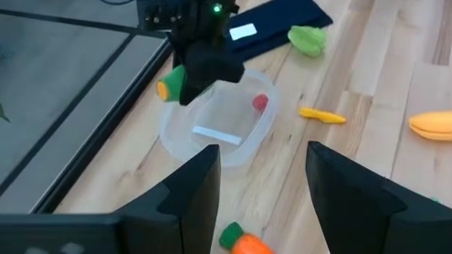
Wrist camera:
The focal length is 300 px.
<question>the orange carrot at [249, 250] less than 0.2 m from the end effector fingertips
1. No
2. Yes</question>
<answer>1. No</answer>
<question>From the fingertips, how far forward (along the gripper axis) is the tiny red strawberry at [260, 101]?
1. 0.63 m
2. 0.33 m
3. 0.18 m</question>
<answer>2. 0.33 m</answer>
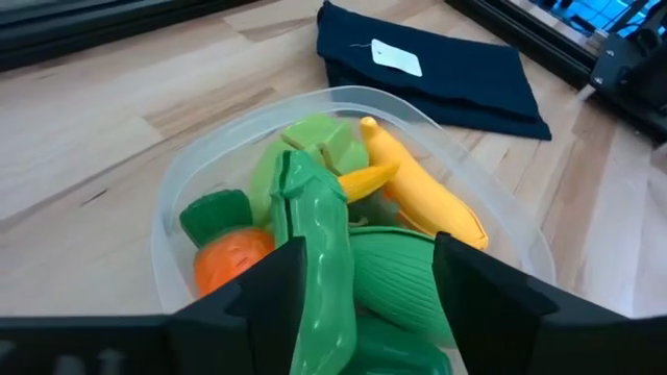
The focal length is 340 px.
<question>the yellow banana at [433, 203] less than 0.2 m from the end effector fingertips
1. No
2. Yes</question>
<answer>2. Yes</answer>
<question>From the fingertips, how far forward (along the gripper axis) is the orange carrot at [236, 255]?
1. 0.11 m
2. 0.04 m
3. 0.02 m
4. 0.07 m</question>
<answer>3. 0.02 m</answer>
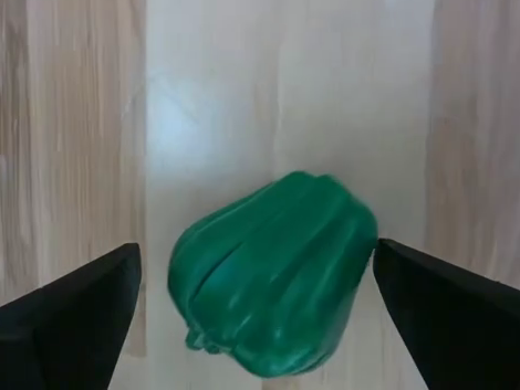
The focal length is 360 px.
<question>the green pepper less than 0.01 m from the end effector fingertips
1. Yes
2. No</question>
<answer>2. No</answer>
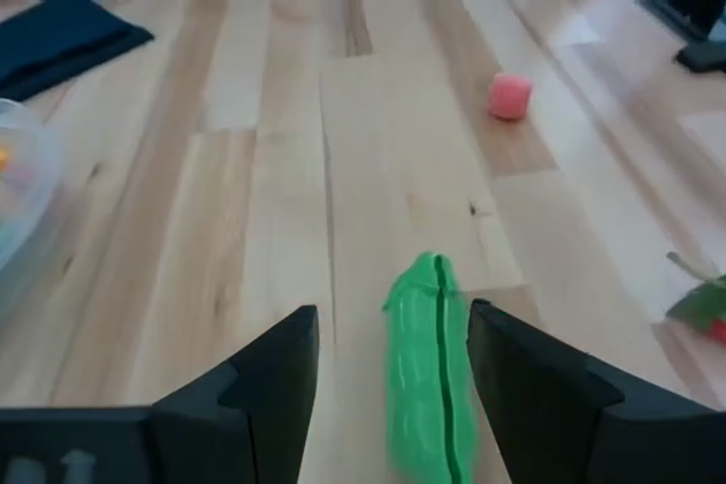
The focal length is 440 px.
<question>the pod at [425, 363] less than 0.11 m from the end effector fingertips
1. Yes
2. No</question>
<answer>1. Yes</answer>
